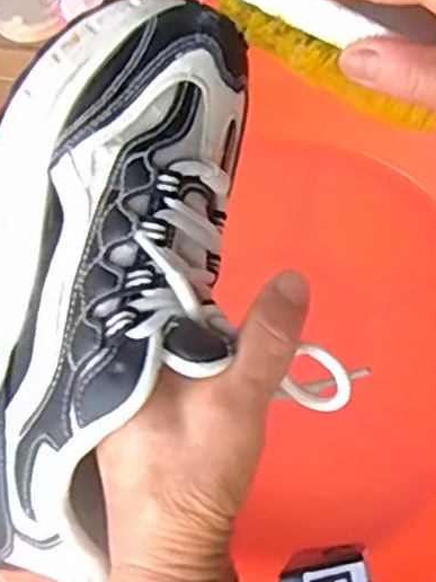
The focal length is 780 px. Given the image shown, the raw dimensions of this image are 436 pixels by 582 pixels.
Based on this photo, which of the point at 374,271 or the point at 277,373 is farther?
the point at 374,271

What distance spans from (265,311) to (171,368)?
0.123 ft

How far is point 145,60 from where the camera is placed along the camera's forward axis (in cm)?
29.0

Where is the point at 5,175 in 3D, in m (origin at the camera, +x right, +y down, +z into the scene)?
(-0.084, -0.046, 0.313)

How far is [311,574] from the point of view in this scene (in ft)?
0.87

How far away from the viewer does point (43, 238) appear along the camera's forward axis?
31.0 centimetres

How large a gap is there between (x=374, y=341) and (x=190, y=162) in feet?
1.50

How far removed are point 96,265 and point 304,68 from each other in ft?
0.41

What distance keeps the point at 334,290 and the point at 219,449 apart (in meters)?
0.50

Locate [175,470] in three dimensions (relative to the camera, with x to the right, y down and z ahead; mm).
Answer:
(-14, 59, 256)

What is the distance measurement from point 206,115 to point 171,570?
16.7cm

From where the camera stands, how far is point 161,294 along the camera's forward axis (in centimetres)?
27.2

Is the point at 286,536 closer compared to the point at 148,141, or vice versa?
the point at 148,141

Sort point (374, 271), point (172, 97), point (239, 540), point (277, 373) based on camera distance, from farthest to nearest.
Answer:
point (374, 271), point (239, 540), point (172, 97), point (277, 373)

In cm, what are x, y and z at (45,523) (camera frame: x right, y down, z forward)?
(-6.2, 8.4, 28.5)

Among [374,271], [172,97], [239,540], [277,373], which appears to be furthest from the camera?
[374,271]

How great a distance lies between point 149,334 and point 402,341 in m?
0.48

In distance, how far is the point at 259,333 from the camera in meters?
0.27

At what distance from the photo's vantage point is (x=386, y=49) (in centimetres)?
29.9

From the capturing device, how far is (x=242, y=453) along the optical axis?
0.850 ft

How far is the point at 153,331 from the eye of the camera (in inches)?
10.35

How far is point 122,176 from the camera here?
28.3 cm

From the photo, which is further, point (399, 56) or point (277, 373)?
point (399, 56)
